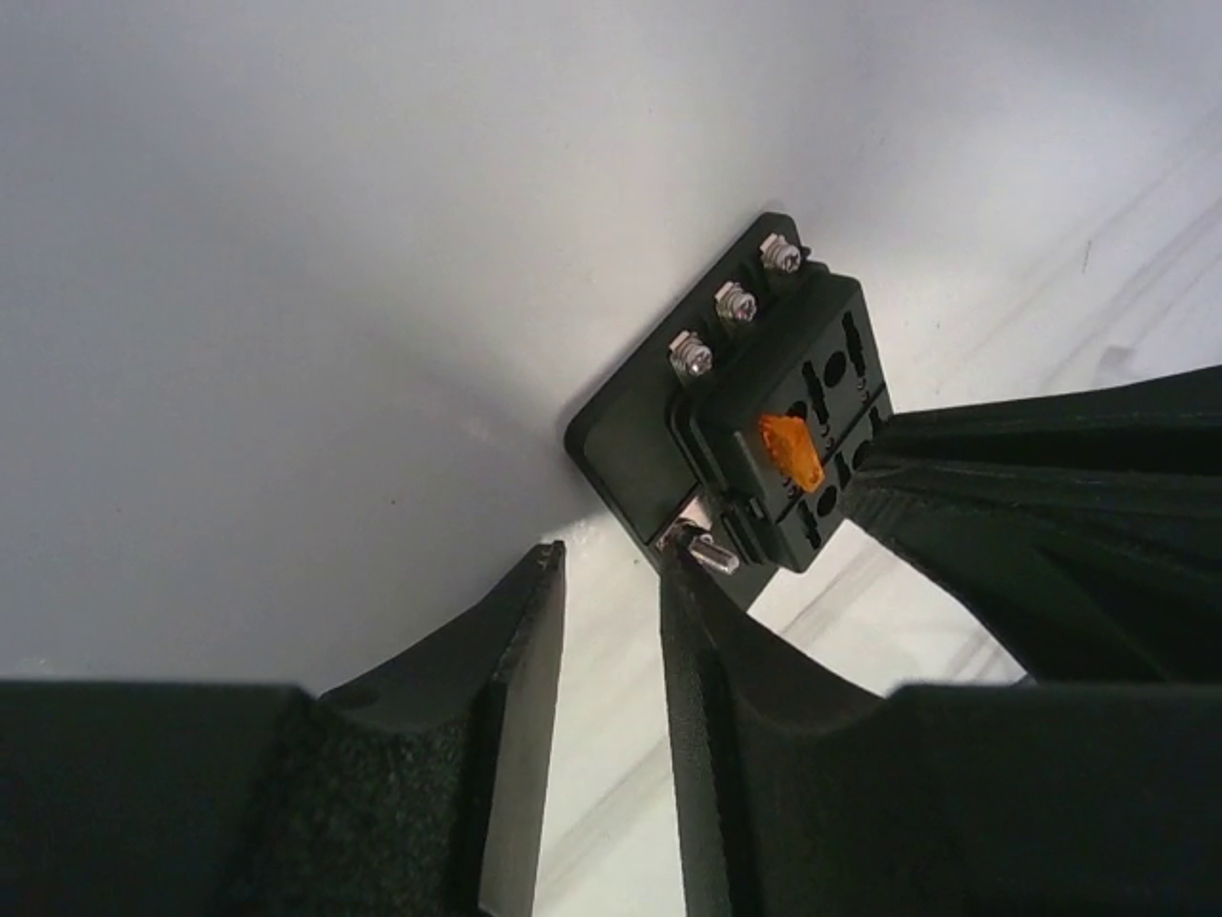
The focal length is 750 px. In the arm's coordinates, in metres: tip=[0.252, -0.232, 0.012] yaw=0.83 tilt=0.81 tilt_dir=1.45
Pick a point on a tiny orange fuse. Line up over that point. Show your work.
Tiny orange fuse: at (787, 438)
Going straight down, the gripper lands at: (548, 530)
Error right in the picture ≈ 0.034 m
Error up in the picture ≈ 0.023 m
Picture right, in the arm's axes = (cos(yaw), sin(yaw)) = (cos(0.83), sin(0.83)) = (0.675, 0.738)
Picture up, in the arm's axes = (-sin(yaw), cos(yaw)) = (-0.738, 0.675)
Move = error right × picture right + error up × picture up = 0.034 × (0.675, 0.738) + 0.023 × (-0.738, 0.675) = (0.006, 0.041) m
Goal = tip + move = (0.252, -0.232) + (0.006, 0.041) = (0.258, -0.191) m
Length of the move = √(0.006² + 0.041²) = 0.041 m
Lined up before moving (within 0.02 m)? 0.041 ≥ 0.02, so no
